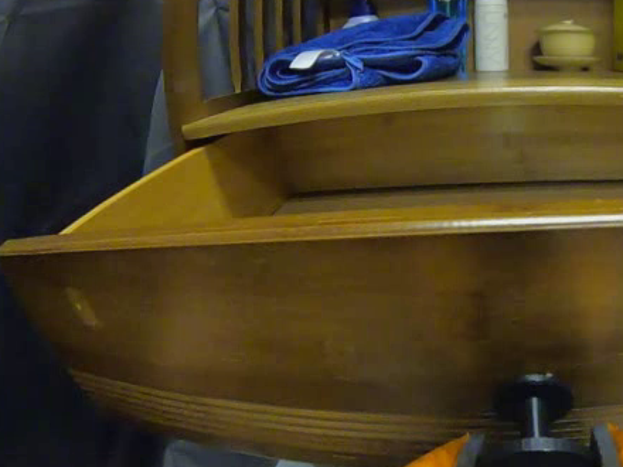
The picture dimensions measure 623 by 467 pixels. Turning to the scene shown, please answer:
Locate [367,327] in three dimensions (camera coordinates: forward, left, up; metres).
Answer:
(0.135, -0.016, -0.032)

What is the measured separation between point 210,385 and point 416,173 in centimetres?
32.9

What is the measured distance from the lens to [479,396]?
0.433 ft

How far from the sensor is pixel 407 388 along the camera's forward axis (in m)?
0.141

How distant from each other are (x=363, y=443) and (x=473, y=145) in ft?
1.117

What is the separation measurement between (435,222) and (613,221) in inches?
1.79

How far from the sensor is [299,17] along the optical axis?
0.585 m

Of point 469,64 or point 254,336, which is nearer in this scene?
point 254,336

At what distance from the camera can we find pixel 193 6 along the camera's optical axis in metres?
0.393

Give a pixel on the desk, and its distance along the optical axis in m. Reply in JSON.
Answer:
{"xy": [511, 101], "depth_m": 0.273}

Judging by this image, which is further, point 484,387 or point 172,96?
point 172,96

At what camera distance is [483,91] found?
0.279 meters

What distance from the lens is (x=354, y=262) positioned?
127 mm

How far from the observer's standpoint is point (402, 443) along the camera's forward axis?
0.488 ft

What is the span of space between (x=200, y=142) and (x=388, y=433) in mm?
324

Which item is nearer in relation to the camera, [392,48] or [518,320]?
[518,320]

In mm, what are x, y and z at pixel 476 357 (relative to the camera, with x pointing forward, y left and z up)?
(126, -47, -42)

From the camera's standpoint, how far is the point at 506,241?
0.352 ft
